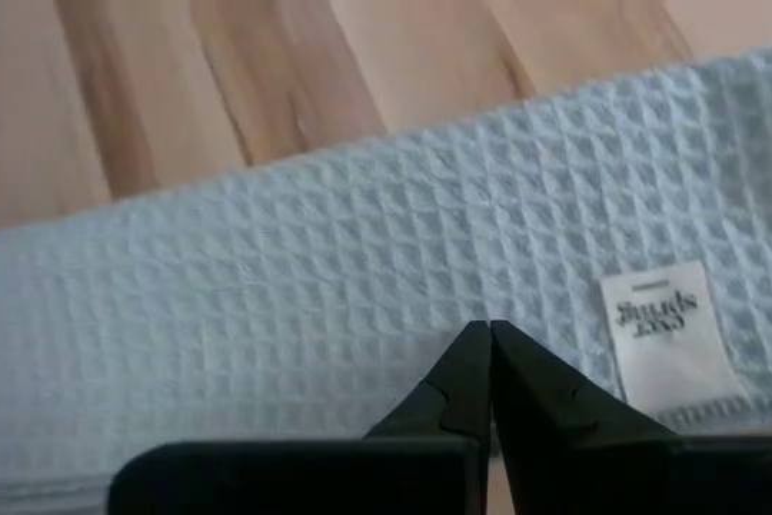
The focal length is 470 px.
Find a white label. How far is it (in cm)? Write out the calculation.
Position in the image: (664, 336)
Endpoints: (656, 268), (686, 405)
Size in pixels = sqrt((686 - 656)**2 + (405 - 268)**2) = 140 px
Real size ~ 3.4 cm
Depth = focal length * real size / size in pixels = 470 * 3.4 / 140 = 11.4 cm
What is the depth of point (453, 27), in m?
0.140
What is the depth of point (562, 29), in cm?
13.6
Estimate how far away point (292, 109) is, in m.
0.141
